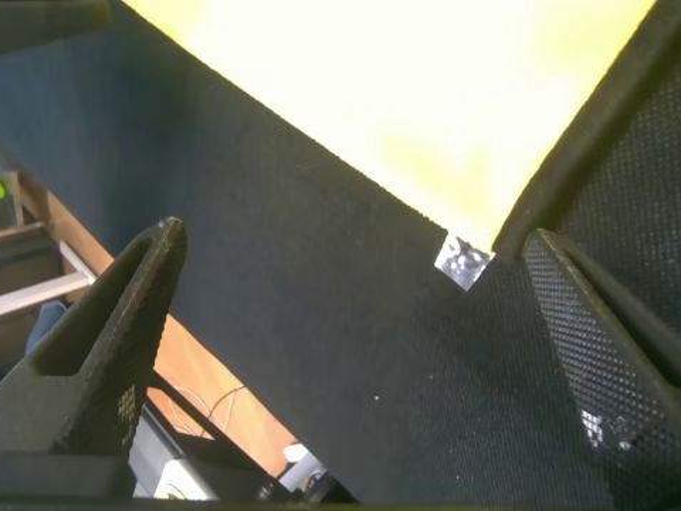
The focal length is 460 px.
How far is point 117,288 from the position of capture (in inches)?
3.82

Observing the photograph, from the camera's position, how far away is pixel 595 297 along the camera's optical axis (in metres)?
0.097

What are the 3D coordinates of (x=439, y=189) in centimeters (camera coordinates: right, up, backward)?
(3.8, 2.5, -18.0)

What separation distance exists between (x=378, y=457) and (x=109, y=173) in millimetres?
279

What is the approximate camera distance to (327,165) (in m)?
0.216

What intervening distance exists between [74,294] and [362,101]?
7.520 ft

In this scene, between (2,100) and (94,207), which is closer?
(94,207)

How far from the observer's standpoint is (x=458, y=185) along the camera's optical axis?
175mm

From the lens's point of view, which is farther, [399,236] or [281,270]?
[281,270]

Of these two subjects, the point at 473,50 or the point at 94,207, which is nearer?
the point at 473,50

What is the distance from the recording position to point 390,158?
0.620 ft

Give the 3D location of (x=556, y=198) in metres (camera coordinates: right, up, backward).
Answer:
(0.073, 0.019, -0.160)

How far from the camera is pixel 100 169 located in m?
0.351

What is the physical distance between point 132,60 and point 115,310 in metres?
0.249

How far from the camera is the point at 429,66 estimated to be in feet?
0.552

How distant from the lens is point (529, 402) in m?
0.189

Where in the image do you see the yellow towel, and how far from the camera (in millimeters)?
(433, 85), 169 millimeters

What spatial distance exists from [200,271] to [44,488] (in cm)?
25.5
